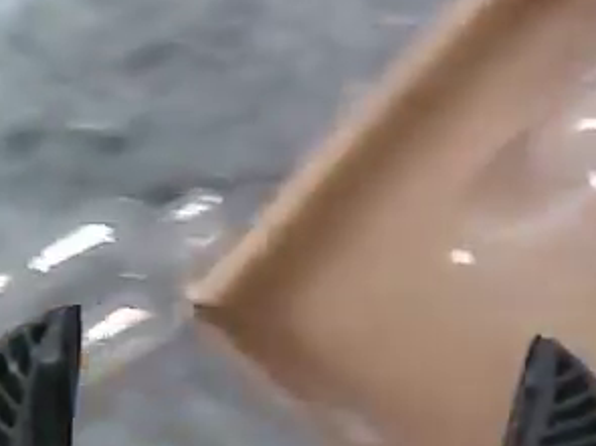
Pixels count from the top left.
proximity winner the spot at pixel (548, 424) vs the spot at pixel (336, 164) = The spot at pixel (548, 424)
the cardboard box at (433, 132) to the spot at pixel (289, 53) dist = 4.9cm
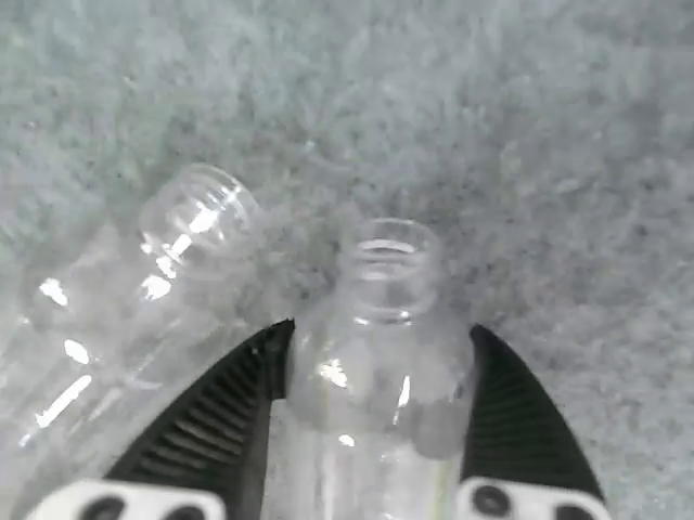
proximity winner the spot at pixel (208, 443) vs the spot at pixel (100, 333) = The spot at pixel (208, 443)
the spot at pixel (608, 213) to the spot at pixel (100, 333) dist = 13.3cm
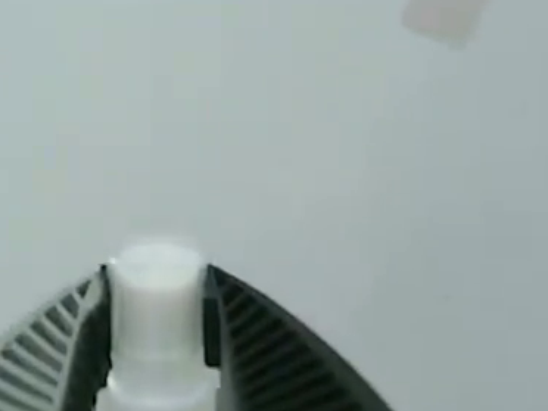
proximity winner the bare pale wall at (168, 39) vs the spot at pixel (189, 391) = The spot at pixel (189, 391)
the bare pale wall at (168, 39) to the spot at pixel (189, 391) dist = 35.6cm
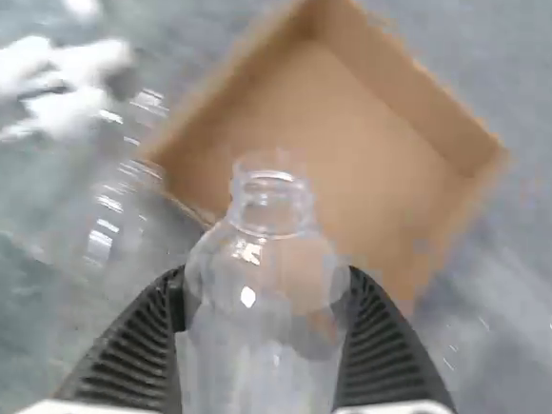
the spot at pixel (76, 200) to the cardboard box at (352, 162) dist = 17.7cm
